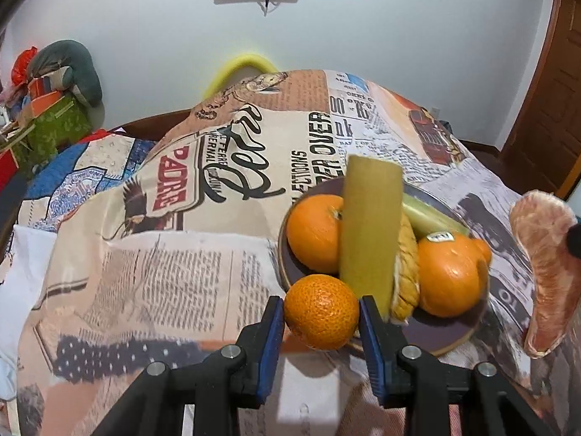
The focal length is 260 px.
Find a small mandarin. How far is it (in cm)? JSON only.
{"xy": [321, 313], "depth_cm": 10.4}
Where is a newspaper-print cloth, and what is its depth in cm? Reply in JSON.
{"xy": [164, 269], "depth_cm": 17.3}
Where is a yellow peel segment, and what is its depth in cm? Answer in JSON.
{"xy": [408, 274], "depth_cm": 15.9}
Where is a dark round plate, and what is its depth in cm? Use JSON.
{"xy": [439, 336], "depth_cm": 17.0}
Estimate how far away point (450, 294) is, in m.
0.159
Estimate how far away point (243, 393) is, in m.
0.062
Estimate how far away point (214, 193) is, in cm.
24.9
